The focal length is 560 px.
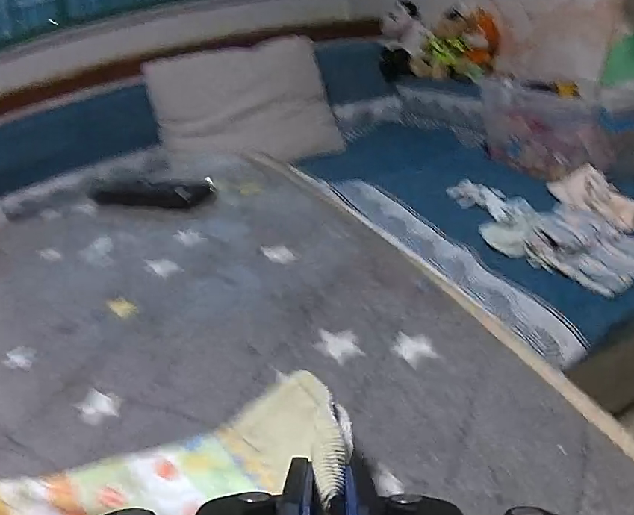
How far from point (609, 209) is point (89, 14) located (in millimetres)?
2459

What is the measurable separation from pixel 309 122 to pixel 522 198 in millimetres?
883

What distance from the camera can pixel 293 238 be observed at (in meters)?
0.427

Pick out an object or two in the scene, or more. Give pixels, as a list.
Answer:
- cuff (308, 412)

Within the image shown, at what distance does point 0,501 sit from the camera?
19.1 cm

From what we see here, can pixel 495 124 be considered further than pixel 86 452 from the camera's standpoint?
Yes

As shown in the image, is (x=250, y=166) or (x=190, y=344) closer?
(x=190, y=344)

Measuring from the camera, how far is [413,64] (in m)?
2.013

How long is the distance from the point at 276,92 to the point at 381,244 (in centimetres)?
158.8

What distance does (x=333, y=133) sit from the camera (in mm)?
1912

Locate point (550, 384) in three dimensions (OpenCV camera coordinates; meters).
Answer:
(0.110, 0.057, 0.238)

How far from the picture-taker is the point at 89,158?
5.994ft

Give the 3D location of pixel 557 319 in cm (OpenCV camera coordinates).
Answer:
(40.3, 9.6, 86.6)

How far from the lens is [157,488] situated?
7.45 inches

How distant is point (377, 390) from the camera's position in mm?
250

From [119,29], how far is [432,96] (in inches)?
58.31

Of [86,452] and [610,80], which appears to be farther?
[610,80]

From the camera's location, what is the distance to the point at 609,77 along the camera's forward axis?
1130 mm
